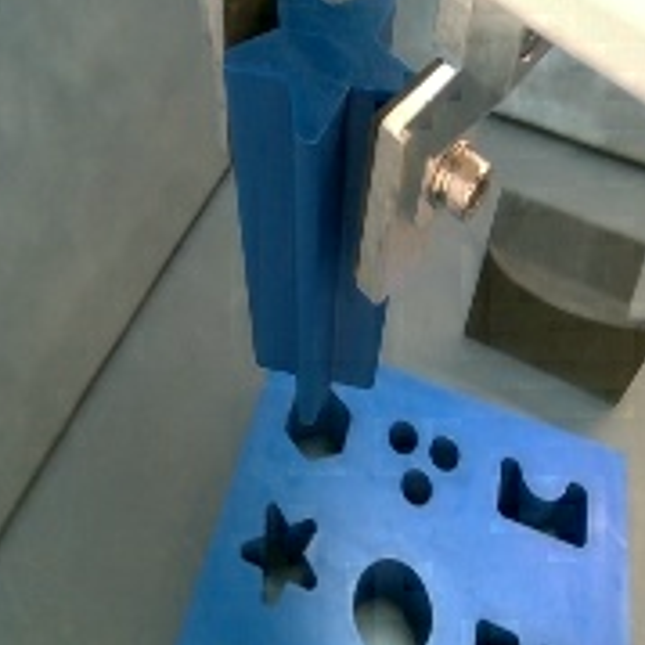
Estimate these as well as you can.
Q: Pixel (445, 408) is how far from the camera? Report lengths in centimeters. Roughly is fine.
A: 38 centimeters.
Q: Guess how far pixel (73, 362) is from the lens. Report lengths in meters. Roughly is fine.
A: The depth is 0.42 meters.
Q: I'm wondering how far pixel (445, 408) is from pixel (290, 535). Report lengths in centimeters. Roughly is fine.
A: Just about 12 centimeters.
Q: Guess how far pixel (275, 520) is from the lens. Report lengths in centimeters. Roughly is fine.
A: Pixel (275, 520) sits about 35 centimeters away.
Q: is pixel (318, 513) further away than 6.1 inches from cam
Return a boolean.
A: true
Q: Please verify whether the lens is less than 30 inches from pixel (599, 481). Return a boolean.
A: true
